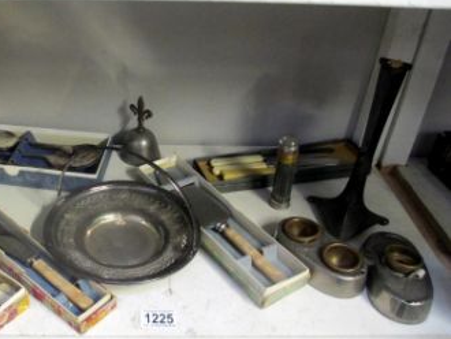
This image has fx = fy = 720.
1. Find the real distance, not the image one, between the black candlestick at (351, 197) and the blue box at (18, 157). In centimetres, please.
roughly 48.5 centimetres
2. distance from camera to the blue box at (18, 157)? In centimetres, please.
That's 108.7 centimetres.
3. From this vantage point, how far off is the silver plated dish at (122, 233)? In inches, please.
The silver plated dish at (122, 233) sits about 38.7 inches away.
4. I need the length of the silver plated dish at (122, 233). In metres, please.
It measures roughly 0.208 metres.
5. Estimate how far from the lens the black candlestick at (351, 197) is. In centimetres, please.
I'd estimate 99.4 centimetres.
